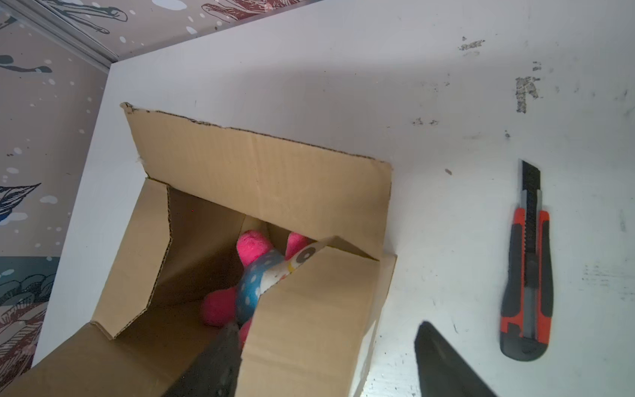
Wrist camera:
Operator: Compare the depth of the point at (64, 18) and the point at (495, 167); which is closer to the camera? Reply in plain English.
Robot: The point at (495, 167) is closer to the camera.
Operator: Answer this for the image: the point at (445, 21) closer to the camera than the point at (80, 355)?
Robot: No
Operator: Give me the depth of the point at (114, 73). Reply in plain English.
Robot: Its depth is about 62.0 cm.
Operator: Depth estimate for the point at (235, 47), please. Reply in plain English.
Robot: Maybe 48.9 cm.
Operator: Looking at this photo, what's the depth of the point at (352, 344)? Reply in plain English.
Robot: Close to 15.2 cm.
